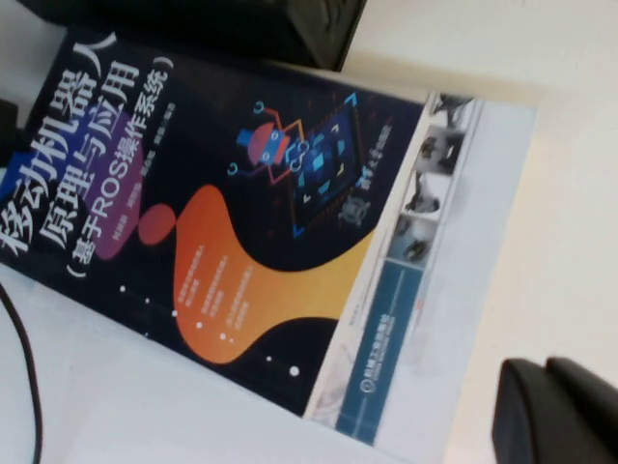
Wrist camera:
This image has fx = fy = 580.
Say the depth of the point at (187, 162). about 32.6cm
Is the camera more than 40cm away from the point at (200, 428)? nope
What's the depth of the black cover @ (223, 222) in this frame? about 31.5cm
